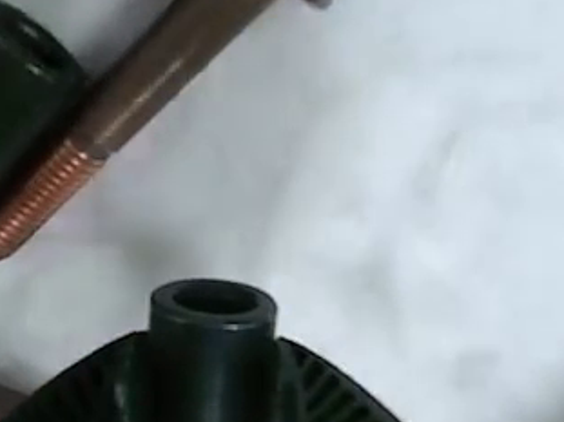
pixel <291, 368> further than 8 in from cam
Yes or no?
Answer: no
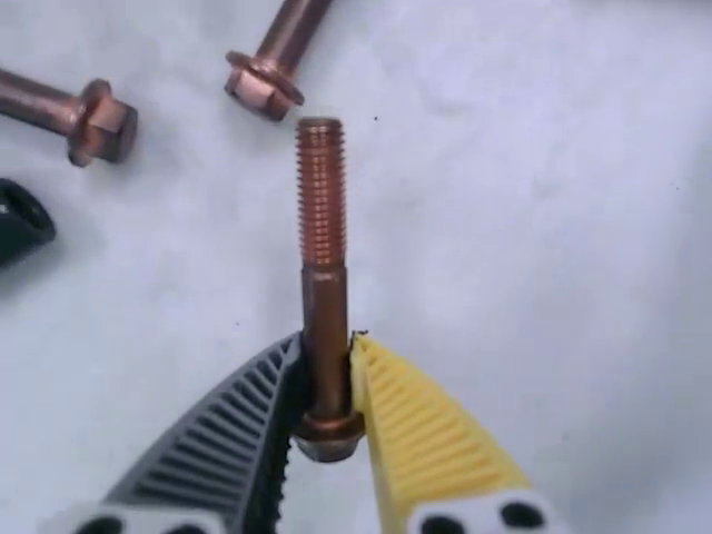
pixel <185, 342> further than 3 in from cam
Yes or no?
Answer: yes
